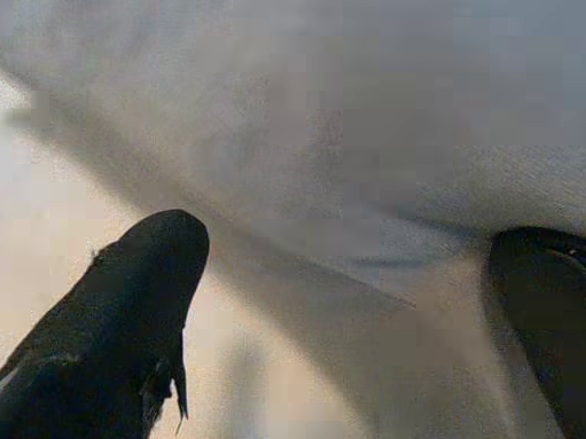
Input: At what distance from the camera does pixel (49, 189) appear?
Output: 26.7 centimeters.
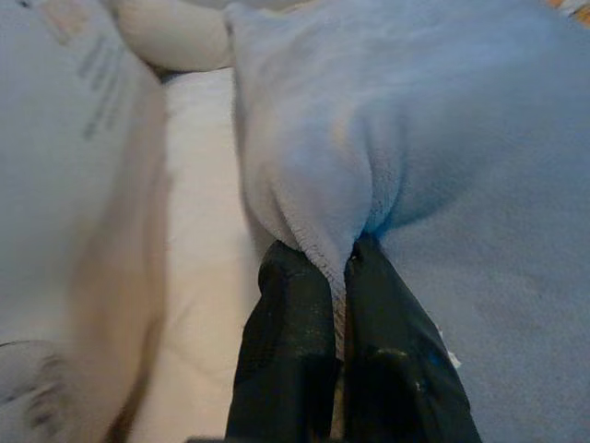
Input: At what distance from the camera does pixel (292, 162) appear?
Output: 8.6 centimeters.
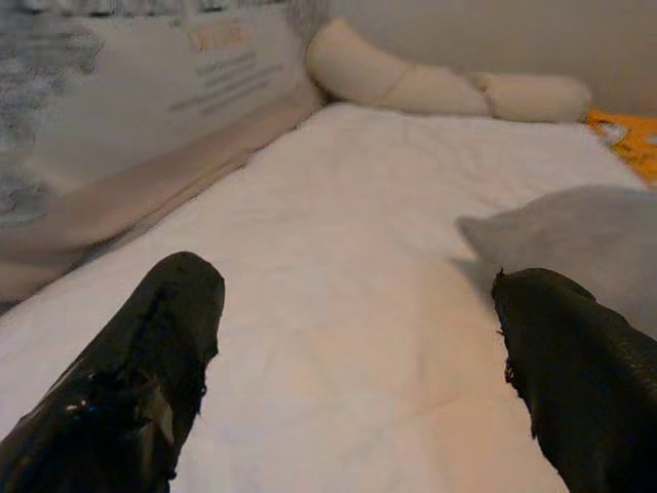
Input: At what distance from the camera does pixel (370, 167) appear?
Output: 78.2 centimeters.
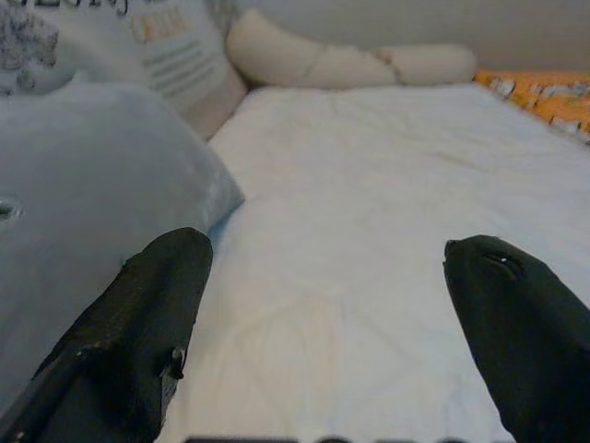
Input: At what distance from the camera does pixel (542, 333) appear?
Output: 6.6 centimeters.
